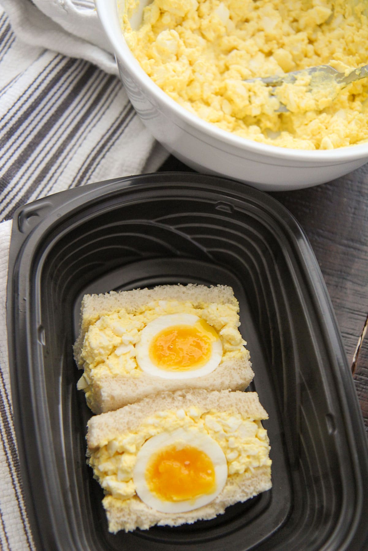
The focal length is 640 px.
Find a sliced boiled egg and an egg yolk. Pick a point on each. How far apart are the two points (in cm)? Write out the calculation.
Sliced boiled egg: pixel (179, 470), depth ≈ 32.8 cm
Egg yolk: pixel (180, 474), depth ≈ 32.7 cm
Gap in the image plane ≈ 0.2 cm
Depth gap = 32.8 − 32.7 = 0.1 cm
Straight-line distance = √(gap in the image plane² + depth gap²) = √(0.2² + 0.1²) = 0.2 cm
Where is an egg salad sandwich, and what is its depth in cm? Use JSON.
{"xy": [179, 457], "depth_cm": 33.0}
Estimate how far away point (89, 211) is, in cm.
34.4
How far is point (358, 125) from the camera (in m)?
0.345
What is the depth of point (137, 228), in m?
0.369
